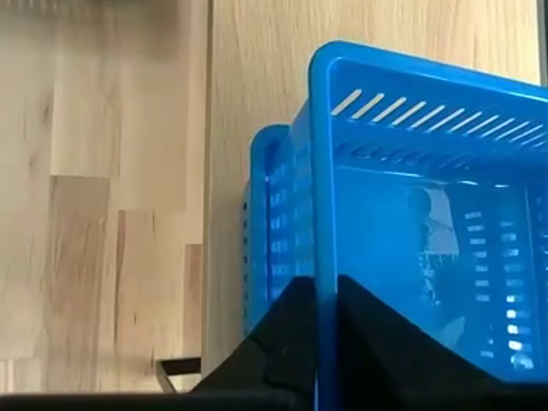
Input: Work out how far the gripper fingertips are from the blue basket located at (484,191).
Output: 126 mm.
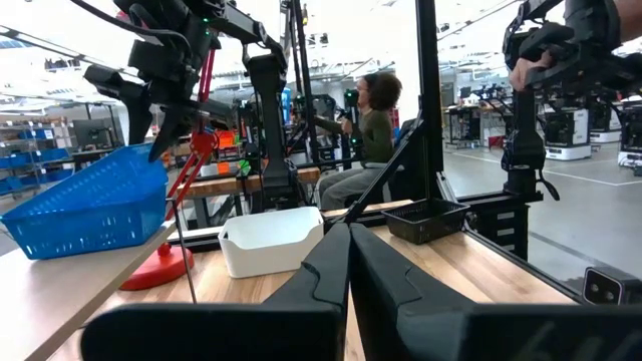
Input: Work out how far the gripper fingertips are from the blue basket located at (98,212).
Output: 383 mm.
